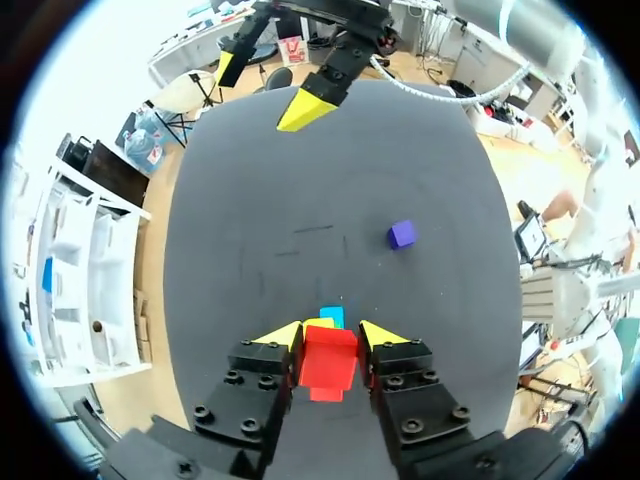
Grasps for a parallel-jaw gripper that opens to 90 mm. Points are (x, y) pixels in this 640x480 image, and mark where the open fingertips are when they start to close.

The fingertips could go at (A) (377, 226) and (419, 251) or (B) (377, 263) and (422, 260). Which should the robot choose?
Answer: A

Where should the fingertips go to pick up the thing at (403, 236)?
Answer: [[382, 249], [415, 226]]

